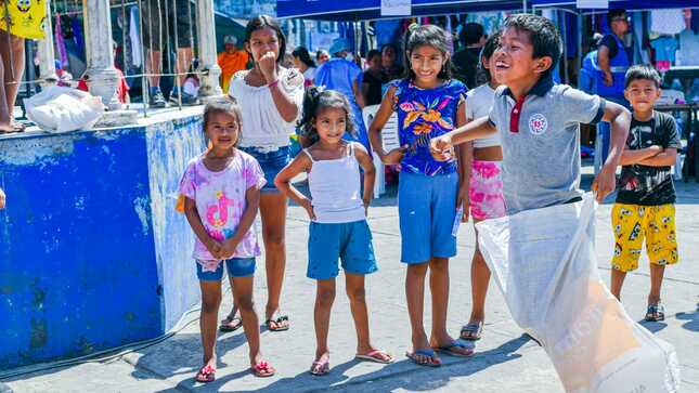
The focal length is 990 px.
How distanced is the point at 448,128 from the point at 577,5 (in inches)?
255

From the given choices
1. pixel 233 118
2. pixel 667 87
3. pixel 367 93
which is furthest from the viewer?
pixel 667 87

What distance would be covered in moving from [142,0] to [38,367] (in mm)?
2953

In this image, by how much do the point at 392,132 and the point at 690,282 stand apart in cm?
454

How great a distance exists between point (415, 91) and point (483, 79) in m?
0.68

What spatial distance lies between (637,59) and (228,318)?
359 inches

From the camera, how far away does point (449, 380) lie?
4.66 meters

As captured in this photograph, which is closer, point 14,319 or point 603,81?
point 14,319

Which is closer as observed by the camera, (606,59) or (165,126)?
(165,126)

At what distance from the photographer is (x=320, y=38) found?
874 inches

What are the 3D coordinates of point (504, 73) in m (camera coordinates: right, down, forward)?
(0.63, -0.50, 4.03)

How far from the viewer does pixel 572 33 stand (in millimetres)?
14539

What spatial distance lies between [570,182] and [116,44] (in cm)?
642

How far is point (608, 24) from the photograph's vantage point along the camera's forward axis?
45.0 feet

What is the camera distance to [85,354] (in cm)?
508

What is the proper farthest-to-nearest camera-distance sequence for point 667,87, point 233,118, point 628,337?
point 667,87
point 233,118
point 628,337

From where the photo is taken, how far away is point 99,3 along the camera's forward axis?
5312 mm

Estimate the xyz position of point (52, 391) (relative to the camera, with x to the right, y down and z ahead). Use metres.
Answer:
(-1.38, 0.91, 4.61)

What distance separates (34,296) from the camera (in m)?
4.89

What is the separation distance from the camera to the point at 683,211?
925 centimetres

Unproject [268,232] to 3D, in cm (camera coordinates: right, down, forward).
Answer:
(-46, 20, 562)

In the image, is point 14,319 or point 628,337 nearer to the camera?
point 628,337

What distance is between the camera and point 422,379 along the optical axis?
4684 mm
